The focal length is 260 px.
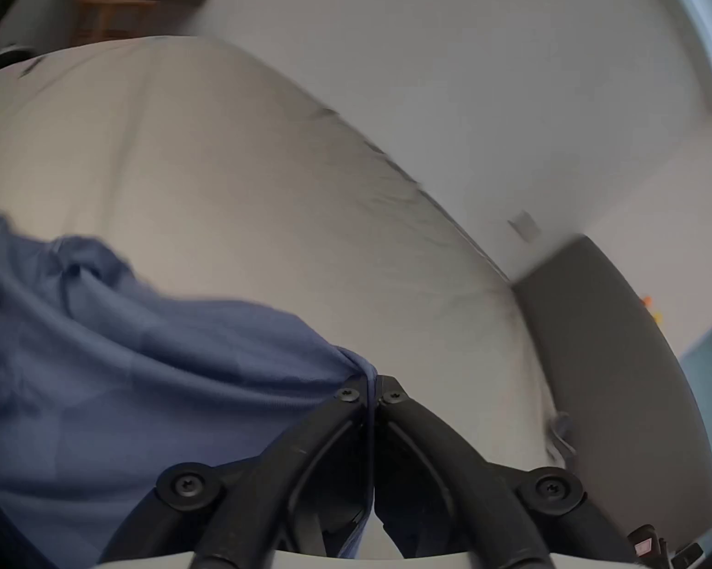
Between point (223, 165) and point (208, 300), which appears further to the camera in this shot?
point (223, 165)

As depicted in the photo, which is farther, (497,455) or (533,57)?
(533,57)

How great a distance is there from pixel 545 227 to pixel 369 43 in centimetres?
117.1

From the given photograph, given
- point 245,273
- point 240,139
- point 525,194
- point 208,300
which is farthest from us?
point 525,194

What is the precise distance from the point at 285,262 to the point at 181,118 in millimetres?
371

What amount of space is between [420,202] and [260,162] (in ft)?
2.207

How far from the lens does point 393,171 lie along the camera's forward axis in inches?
38.65

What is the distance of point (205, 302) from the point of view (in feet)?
0.852

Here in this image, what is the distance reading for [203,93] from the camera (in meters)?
0.447

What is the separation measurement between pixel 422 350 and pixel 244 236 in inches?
14.17

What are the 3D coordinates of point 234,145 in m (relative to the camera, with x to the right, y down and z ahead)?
(-0.244, -0.267, 0.432)

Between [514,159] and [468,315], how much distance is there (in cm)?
75.3

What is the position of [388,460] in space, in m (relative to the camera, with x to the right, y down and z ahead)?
(0.011, 0.064, 0.081)

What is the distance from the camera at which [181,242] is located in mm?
277

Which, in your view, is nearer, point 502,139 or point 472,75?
point 472,75

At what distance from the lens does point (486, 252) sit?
122.1cm

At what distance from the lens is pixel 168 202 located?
283 millimetres

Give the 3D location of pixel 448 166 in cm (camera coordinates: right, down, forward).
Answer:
(39.4, -50.5, 99.5)

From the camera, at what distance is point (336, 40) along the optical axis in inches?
29.03

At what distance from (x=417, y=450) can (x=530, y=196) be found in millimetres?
1288

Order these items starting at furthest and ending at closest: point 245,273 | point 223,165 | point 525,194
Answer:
point 525,194 → point 223,165 → point 245,273

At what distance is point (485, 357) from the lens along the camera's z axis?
616mm

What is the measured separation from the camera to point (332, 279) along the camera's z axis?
0.421m
